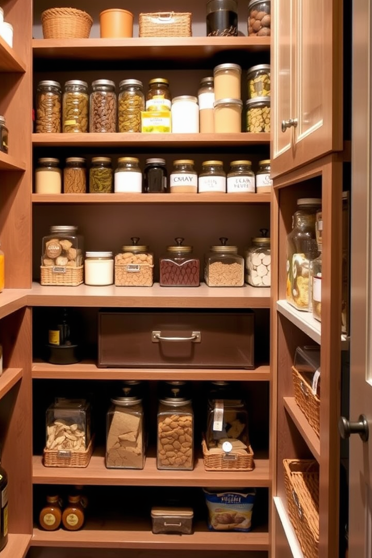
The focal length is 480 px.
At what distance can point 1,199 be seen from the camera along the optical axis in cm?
176

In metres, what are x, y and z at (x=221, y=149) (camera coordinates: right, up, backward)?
(0.15, 0.54, -1.98)

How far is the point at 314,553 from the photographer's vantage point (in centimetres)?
119

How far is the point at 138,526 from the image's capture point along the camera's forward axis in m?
1.84

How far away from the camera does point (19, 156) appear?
173 cm

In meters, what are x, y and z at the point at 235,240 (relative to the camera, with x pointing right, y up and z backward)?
(0.21, 0.17, -2.08)

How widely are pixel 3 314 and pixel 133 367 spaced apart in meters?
0.51

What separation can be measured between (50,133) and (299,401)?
1.27 m

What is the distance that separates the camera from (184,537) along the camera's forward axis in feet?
5.80

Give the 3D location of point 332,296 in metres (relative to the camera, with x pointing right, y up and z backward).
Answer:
(0.29, -0.03, -0.97)

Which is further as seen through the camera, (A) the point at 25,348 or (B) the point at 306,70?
(A) the point at 25,348

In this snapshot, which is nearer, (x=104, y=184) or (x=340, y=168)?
(x=340, y=168)

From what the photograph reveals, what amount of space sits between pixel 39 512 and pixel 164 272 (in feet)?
3.33

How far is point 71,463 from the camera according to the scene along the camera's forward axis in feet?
5.75

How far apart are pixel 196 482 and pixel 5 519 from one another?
66cm

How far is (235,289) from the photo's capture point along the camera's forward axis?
182 cm

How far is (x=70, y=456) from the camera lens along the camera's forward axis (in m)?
1.75

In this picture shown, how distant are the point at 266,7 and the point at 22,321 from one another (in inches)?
56.0

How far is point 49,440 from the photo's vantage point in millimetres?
1773

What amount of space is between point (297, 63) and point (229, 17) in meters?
0.70

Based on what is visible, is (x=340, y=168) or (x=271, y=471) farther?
(x=271, y=471)
